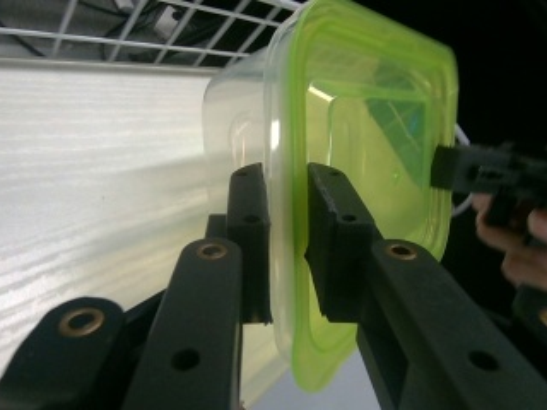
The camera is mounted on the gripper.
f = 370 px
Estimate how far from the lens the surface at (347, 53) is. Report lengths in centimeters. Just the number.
16.8
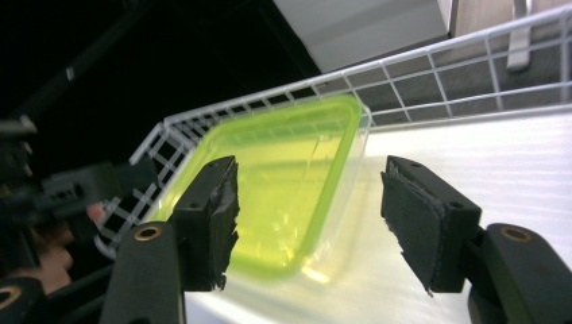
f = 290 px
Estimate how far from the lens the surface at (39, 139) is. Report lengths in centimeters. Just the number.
92.9
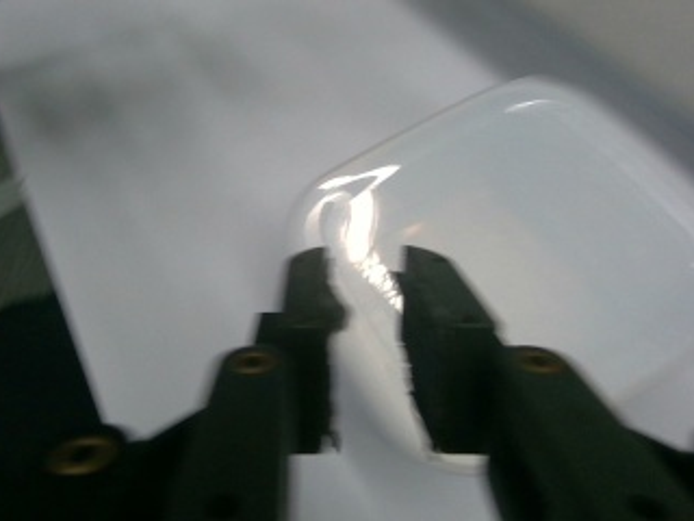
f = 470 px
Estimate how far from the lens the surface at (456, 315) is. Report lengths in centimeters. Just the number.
8.0
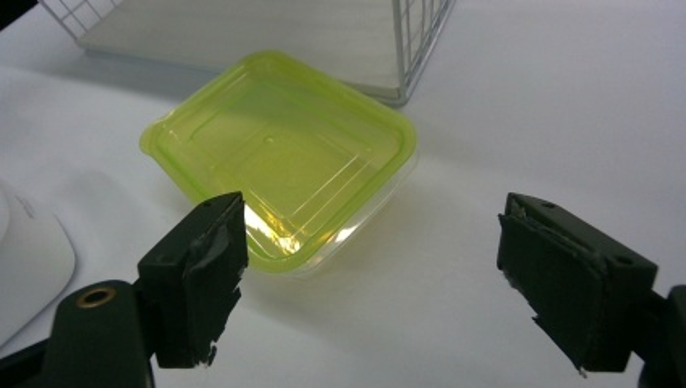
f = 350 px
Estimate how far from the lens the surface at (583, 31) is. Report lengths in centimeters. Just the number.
27.0
